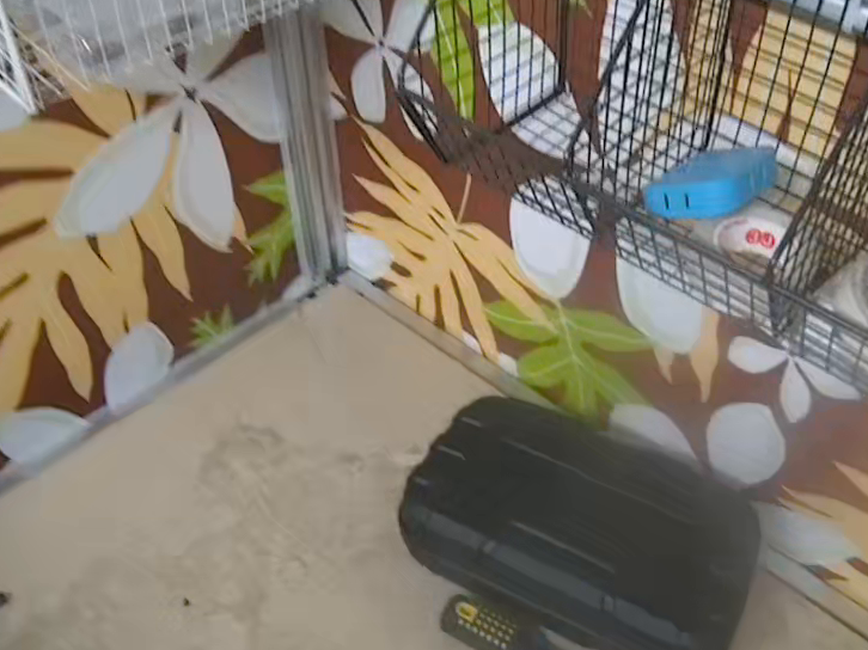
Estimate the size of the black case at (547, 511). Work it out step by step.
Actual size ≈ 24.3 cm
Edge pixels: (429, 452), (742, 608)
Apparent size = √((742 − 429)² + (608 − 452)²) = 350 px
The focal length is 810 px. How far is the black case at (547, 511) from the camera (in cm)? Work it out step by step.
Distance from the camera = focal length × actual size / apparent size = 810 × 24.3 / 350 = 56.2 cm
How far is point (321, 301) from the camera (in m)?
0.79
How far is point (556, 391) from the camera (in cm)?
75.4
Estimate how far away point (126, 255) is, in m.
0.69
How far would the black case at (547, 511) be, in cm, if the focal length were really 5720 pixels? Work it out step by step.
Distance from the camera = focal length × actual size / apparent size = 5720 × 24.3 / 350 = 397.1 cm
